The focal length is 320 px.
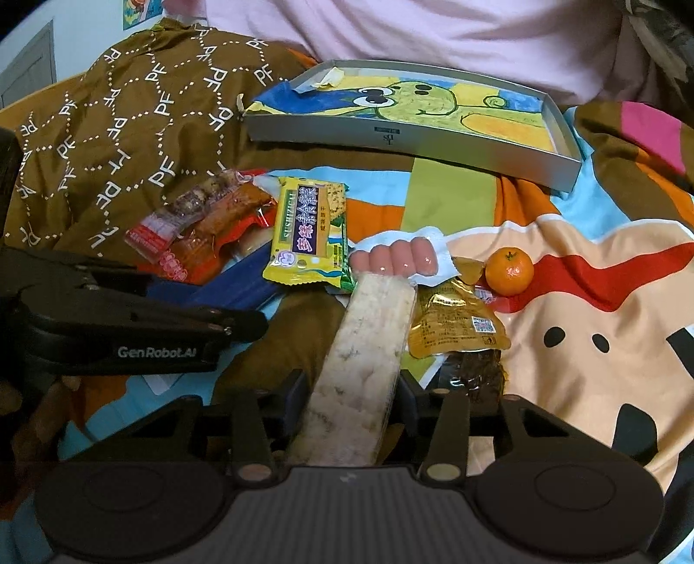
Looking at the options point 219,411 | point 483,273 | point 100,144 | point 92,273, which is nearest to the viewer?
point 219,411

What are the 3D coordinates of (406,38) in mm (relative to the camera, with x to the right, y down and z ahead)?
(85, -398, 361)

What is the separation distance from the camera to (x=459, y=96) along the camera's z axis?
365 millimetres

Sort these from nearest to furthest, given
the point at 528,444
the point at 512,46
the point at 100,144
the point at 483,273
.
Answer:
the point at 528,444
the point at 483,273
the point at 100,144
the point at 512,46

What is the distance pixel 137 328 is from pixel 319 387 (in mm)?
72

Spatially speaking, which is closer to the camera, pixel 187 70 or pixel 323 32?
pixel 187 70

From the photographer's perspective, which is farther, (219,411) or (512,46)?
(512,46)

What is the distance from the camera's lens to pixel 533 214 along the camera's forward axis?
23.4 centimetres

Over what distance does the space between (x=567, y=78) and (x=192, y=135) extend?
1.765 ft

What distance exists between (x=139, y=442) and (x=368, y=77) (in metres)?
0.529

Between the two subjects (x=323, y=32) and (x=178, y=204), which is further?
(x=323, y=32)

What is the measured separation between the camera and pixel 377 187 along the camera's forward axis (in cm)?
26.3

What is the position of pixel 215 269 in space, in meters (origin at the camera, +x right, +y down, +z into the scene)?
(-0.095, -0.023, 0.215)

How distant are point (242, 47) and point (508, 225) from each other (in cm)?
39.3

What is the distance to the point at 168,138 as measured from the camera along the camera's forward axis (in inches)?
10.30

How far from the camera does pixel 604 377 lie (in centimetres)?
12.4

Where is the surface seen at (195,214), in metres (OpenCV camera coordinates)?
(-0.126, -0.070, 0.234)

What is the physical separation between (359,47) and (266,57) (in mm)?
168

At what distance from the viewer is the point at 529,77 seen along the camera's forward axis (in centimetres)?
34.1

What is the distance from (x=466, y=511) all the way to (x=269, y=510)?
3.4 cm

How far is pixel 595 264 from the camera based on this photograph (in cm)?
19.9

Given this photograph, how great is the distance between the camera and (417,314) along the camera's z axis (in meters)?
0.194

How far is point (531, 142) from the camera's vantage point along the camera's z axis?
28.8 centimetres
